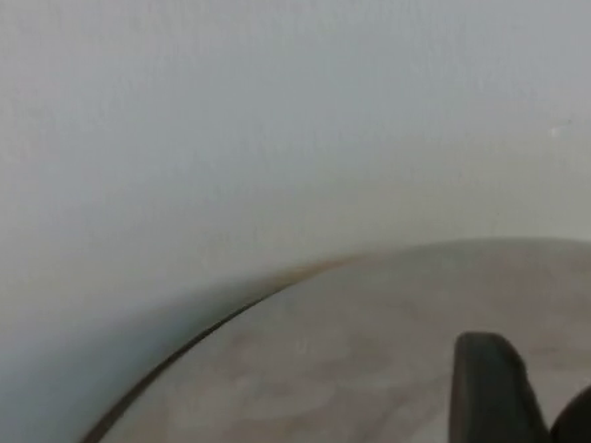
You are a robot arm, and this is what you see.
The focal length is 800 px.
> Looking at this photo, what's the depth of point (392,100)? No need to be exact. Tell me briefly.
Measured from the camera, point (392,100) is 0.21 meters away.
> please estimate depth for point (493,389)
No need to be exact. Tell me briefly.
Point (493,389) lies at roughly 0.09 meters from the camera.
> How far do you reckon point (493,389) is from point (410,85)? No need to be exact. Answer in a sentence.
The segment joining point (493,389) and point (410,85) has a length of 0.13 meters.
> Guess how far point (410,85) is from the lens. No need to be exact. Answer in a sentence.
The distance between the camera and point (410,85) comes out to 0.21 meters.
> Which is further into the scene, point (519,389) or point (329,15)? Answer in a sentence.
Comparing point (519,389) with point (329,15), the object at greater depth is point (329,15).
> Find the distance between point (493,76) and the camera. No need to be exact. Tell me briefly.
The camera sees point (493,76) at a depth of 0.22 meters.
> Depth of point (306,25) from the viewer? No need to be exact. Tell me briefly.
The camera sees point (306,25) at a depth of 0.18 meters.
